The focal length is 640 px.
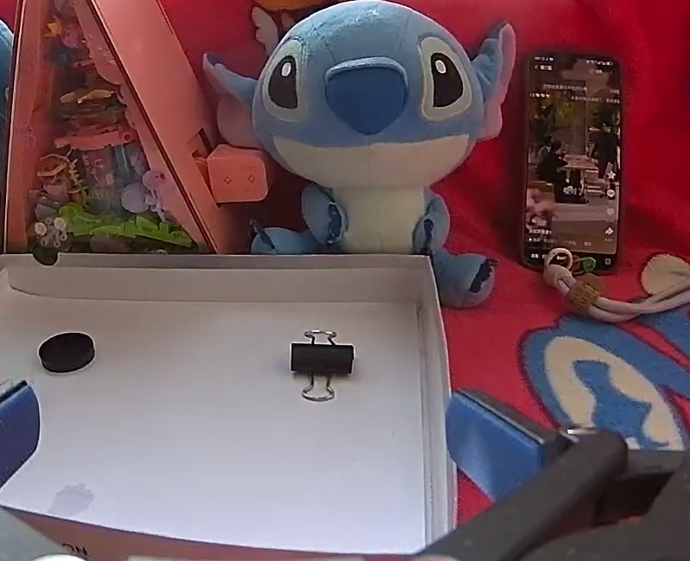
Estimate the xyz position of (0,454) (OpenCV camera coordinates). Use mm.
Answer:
(-61, 33, 102)

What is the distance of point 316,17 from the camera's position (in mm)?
385

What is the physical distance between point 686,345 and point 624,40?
238mm

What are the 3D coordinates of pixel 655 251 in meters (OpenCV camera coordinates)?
(0.241, -0.018, 0.456)

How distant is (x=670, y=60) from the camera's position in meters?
0.457

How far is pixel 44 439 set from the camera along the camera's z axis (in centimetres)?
29.7

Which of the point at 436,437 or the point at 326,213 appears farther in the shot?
the point at 326,213

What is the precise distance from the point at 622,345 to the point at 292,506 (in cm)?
21.9

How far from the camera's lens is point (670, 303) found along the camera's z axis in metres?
0.386

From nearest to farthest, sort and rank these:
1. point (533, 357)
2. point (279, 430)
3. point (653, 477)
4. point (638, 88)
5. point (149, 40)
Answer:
1. point (653, 477)
2. point (279, 430)
3. point (533, 357)
4. point (149, 40)
5. point (638, 88)

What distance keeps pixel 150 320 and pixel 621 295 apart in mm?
317

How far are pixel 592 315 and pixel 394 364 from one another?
0.445 feet

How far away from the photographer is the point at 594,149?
454 mm

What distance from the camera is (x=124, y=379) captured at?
34.5 centimetres

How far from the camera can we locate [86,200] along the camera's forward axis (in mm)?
433

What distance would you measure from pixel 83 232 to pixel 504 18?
35.4 cm

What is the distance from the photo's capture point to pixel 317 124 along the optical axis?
0.378 m

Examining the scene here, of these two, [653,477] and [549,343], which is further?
[549,343]

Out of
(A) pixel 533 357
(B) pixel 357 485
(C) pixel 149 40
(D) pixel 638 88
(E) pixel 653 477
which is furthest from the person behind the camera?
(D) pixel 638 88

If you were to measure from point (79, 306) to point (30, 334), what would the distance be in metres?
0.045

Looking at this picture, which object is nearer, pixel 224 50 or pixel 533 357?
pixel 533 357

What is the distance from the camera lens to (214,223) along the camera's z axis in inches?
16.99

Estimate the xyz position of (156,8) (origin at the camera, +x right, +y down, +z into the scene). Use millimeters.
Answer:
(-135, -200, 429)
